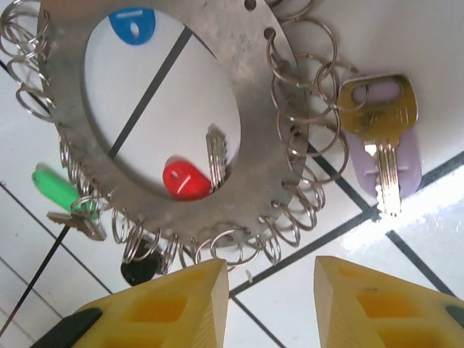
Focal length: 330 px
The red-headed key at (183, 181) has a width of 2.4 cm.
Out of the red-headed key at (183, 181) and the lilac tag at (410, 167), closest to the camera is the lilac tag.
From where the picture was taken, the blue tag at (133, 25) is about 13.2 cm away.
